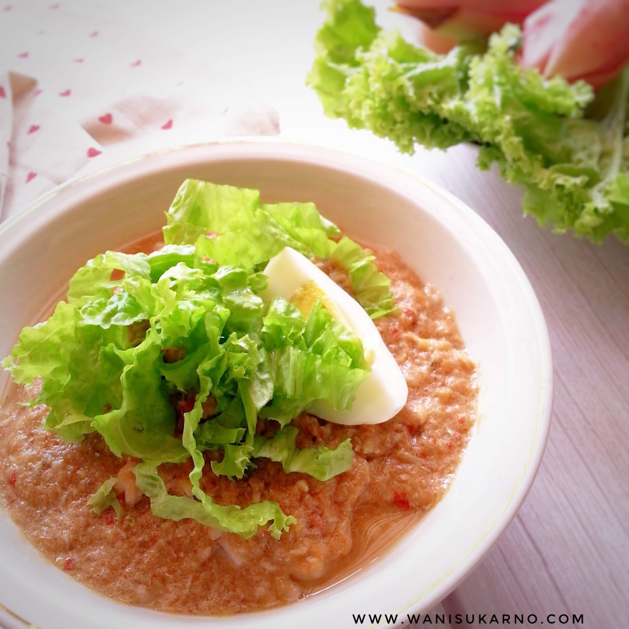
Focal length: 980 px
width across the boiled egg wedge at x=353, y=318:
3 cm.
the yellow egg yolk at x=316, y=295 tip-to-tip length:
3 cm.
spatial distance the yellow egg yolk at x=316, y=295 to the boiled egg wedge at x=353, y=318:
1 cm.
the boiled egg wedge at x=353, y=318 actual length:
5 cm.
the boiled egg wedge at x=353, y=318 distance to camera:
26 cm.
